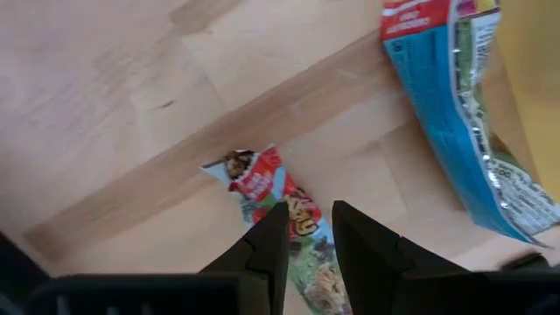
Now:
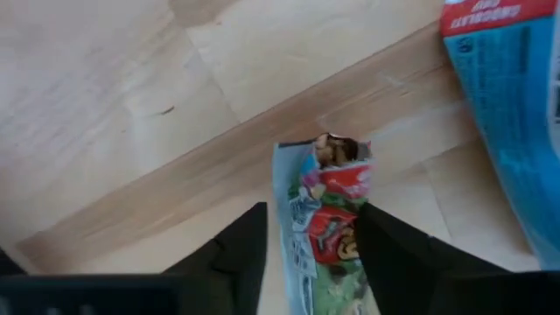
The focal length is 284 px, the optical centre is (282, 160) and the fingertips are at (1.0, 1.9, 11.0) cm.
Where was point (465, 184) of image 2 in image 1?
[410, 155]
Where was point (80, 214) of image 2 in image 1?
[85, 201]
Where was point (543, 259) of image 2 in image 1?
[474, 214]
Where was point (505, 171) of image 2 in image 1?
[437, 144]
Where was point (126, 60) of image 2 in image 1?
[131, 63]
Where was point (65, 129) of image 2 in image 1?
[74, 124]
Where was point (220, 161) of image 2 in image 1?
[214, 144]
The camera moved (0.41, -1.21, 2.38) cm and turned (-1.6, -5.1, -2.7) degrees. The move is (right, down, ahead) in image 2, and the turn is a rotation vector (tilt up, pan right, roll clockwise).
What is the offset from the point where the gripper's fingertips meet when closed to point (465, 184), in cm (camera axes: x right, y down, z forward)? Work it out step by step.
Match in image 1: (410, 155)
Lens distortion: small
Corrected for the turn = (410, 155) rotated by (1.6, 5.1, 2.7) degrees = (442, 154)
Disparity in y = 154 - 184 = -30 px
Pixels from centre = 154 - 160 = -6 px
Depth = (focal length * move down - pixels from centre * move ahead) / disparity = (284 * (-1.21) - (-6) * 2.38) / (-30) = (-343.64 - (-14.28)) / (-30) = -329.36 / (-30) = 11.0 cm
Right of the camera = (x - centre x) * depth / focal length = (465 - 282) * 11.0 / 284 = 7.1 cm
Down from the camera = (y - centre y) * depth / focal length = (184 - 160) * 11.0 / 284 = 0.9 cm
Offset = (right, down, depth) - fingertips = (7.1, 0.9, 11.0) - (1.0, 1.9, 11.0) = (6.1, -1.0, 0.0) cm
Between the fingers? no
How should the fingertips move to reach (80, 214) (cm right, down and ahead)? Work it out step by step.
Match in image 1: (85, 201)
Lens distortion: small
Corrected for the turn = (85, 201) rotated by (1.6, 5.1, 2.7) degrees = (119, 183)
Disparity in x = 119 - 80 = 39 px
Pixels from centre = 119 - 282 = -163 px
Depth = (focal length * move right - pixels from centre * move ahead) / disparity = (284 * 0.41 - (-163) * 2.38) / 39 = (116.44 - (-387.94)) / 39 = 504.38 / 39 = 12.9 cm
Right of the camera = (x - centre x) * depth / focal length = (80 - 282) * 12.9 / 284 = -9.2 cm
Down from the camera = (y - centre y) * depth / focal length = (214 - 160) * 12.9 / 284 = 2.5 cm
Offset = (right, down, depth) - fingertips = (-9.2, 2.5, 12.9) - (1.0, 1.9, 11.0) = (-10.2, 0.6, 1.9) cm
Between the fingers? no
